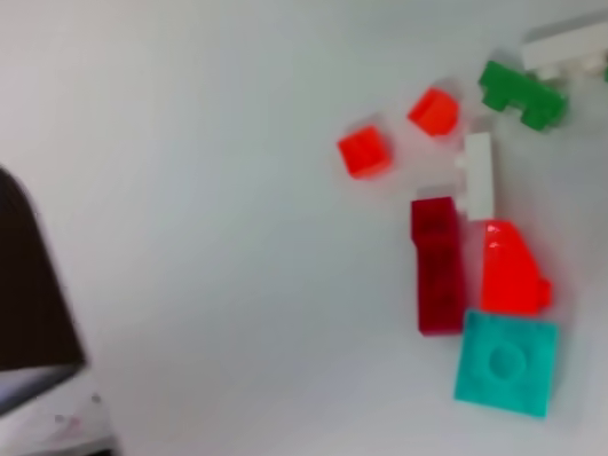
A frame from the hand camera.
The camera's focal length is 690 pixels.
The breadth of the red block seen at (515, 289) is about 2 cm.
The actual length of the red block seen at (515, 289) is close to 3 cm.
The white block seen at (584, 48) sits 24 cm from the camera.
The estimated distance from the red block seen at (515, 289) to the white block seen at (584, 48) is 9 cm.
